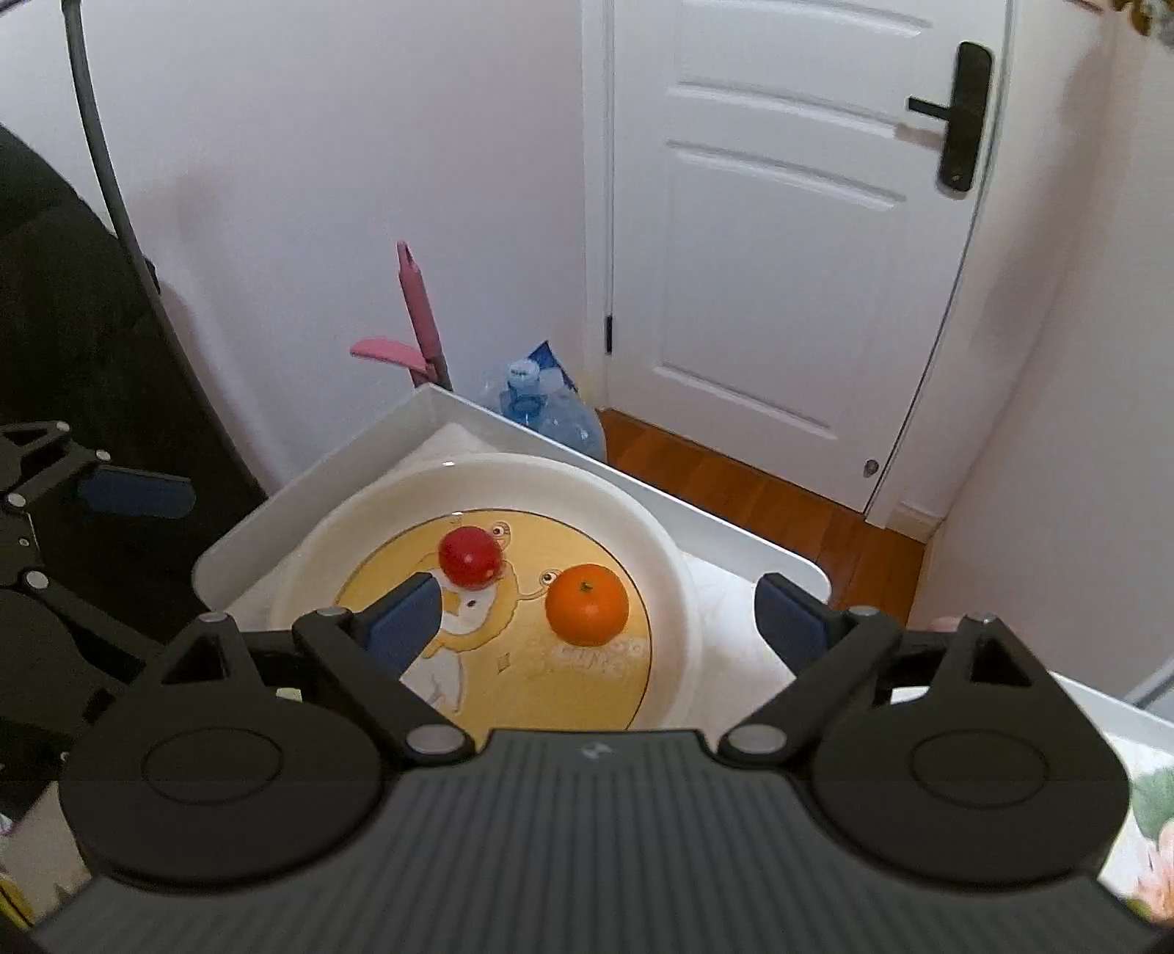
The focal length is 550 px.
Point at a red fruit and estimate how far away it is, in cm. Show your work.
Position in the image: (470, 555)
Edges: (439, 557), (502, 557)
Span in pixels = 502 - 439 = 63 px
Physical span: about 3.2 cm
Depth = focal length * physical span / span in pixels = 550 * 3.2 / 63 = 27.9 cm
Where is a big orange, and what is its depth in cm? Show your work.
Position in the image: (585, 597)
Edges: (545, 605), (628, 605)
Span in pixels = 628 - 545 = 83 px
Physical span: about 3.7 cm
Depth = focal length * physical span / span in pixels = 550 * 3.7 / 83 = 24.5 cm
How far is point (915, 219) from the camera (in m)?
0.790
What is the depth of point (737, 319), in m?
1.149
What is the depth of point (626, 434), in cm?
148.6
